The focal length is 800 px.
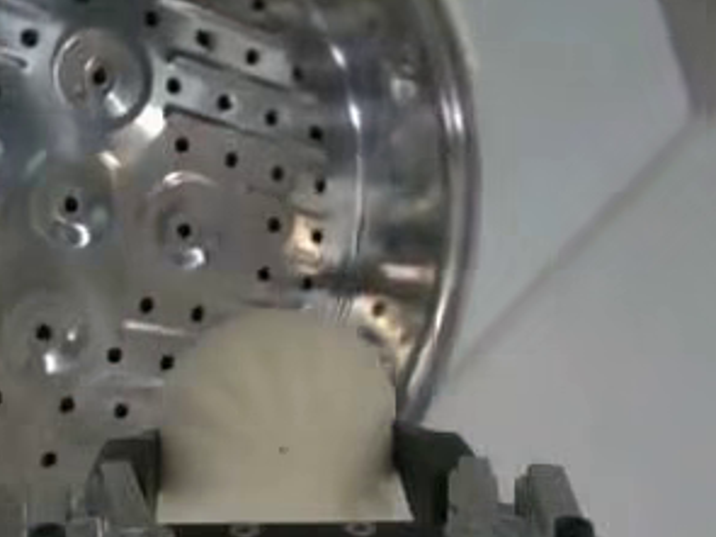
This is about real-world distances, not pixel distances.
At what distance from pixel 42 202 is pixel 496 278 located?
17.10 inches

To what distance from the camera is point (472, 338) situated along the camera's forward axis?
658 millimetres

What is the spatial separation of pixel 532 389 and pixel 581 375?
36 mm

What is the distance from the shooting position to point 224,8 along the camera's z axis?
0.336 m

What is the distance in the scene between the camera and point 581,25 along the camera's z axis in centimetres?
68.9

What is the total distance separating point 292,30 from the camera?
1.168ft

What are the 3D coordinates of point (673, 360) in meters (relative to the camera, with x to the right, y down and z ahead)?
(0.211, 0.063, 0.578)

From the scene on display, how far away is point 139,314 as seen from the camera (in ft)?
1.059

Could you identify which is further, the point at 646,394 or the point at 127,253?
the point at 646,394

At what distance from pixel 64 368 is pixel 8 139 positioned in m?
0.092

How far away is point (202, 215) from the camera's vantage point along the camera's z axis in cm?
33.4

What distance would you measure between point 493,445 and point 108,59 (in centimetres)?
39.6

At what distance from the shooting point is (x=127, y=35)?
30.9 cm

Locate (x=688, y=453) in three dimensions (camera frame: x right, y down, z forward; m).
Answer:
(0.197, 0.112, 0.515)

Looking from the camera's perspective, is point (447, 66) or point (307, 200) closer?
point (447, 66)

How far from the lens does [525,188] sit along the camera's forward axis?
0.671 metres

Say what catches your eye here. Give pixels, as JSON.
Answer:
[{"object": "baozi", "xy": [282, 419]}]

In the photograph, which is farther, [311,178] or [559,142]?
[559,142]
